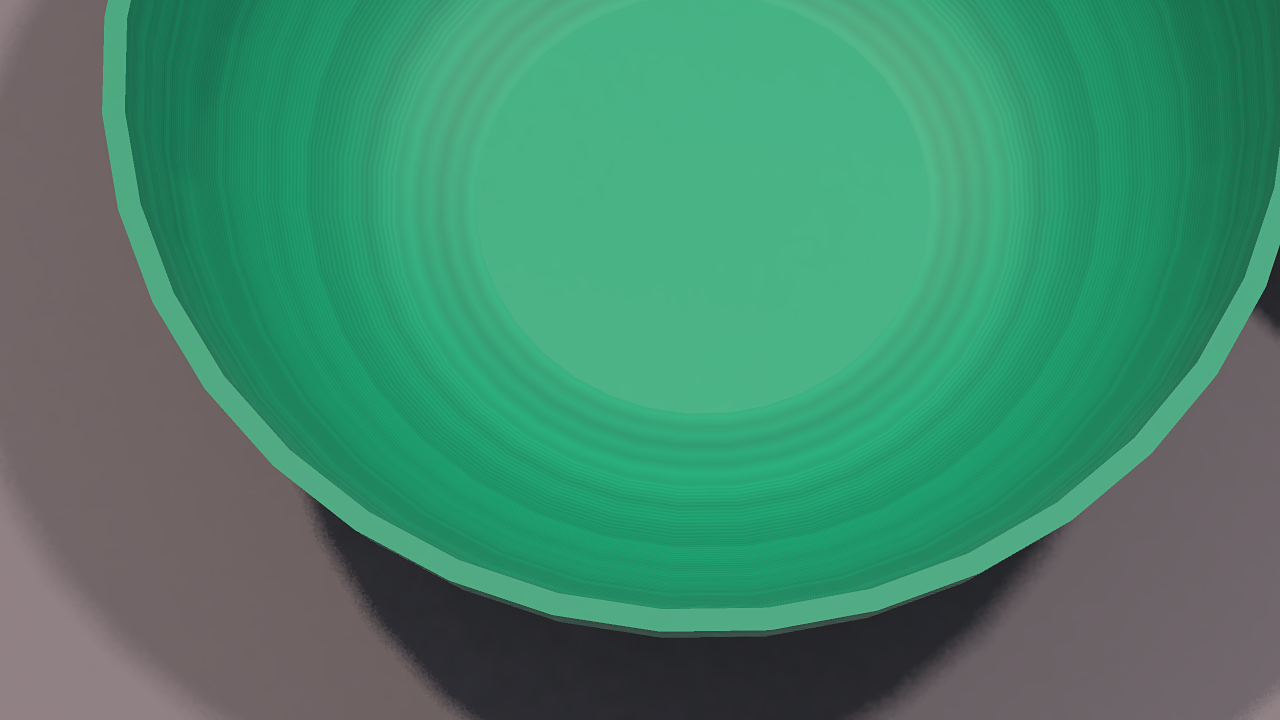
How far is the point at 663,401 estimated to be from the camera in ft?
2.412

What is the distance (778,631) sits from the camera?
67.7 cm

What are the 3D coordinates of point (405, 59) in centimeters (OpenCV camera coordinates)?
(-3.3, -4.2, 74.9)

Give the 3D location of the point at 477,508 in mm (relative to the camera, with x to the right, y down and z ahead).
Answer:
(-22, 20, 713)

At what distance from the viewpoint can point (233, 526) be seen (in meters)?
0.733

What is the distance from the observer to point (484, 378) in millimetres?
735

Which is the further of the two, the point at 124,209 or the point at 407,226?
the point at 407,226

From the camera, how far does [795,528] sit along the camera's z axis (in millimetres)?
719

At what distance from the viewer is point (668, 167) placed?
747 mm

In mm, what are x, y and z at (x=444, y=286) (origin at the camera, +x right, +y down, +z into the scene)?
(-27, -10, 740)

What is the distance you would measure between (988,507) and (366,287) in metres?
0.094

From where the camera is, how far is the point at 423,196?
74.5cm

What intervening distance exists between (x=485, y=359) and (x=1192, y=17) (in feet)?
0.355

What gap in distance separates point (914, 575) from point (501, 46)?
0.395ft

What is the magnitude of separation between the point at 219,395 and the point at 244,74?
64 mm

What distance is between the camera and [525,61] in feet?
2.470

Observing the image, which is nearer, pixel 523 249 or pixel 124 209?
pixel 124 209

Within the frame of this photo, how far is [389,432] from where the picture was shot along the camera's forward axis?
71.8 centimetres

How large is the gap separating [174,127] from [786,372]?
0.092 meters

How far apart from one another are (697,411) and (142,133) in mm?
89
